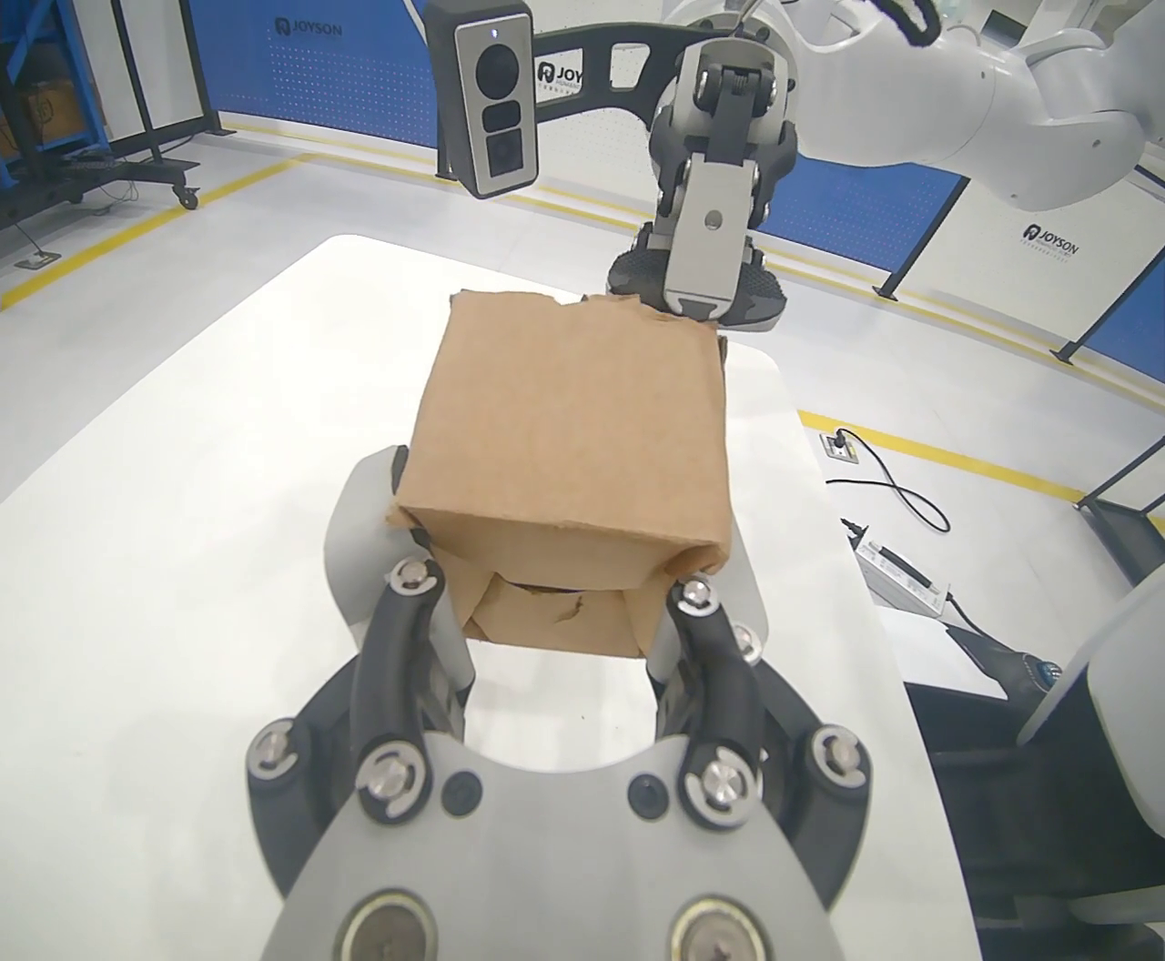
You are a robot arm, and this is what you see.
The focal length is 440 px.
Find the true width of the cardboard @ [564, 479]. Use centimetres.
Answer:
About 7.0 centimetres, judging by the image.
